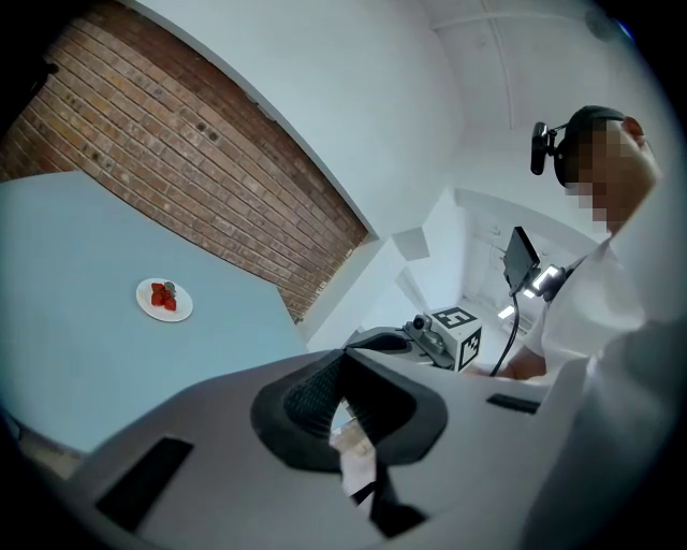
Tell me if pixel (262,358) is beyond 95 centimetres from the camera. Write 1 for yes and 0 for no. 0
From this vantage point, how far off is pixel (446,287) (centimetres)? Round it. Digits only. 269
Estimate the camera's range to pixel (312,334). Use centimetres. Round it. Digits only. 108
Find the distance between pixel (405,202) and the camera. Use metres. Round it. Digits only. 1.07
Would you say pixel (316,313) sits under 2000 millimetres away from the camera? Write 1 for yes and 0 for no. 1
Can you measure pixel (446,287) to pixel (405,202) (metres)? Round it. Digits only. 2.31
